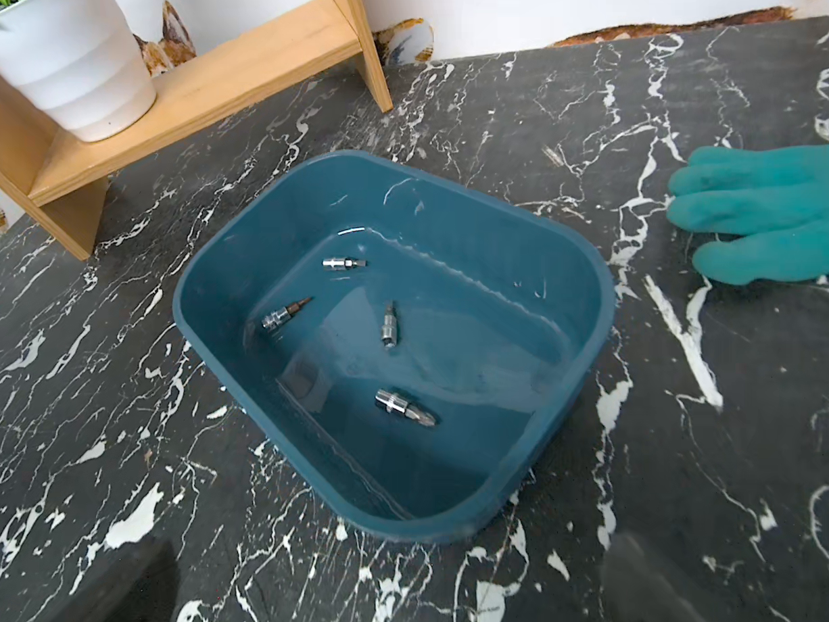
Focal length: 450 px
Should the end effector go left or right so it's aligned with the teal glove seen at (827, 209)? right
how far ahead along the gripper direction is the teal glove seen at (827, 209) about 0.178 m
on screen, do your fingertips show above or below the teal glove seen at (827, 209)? below
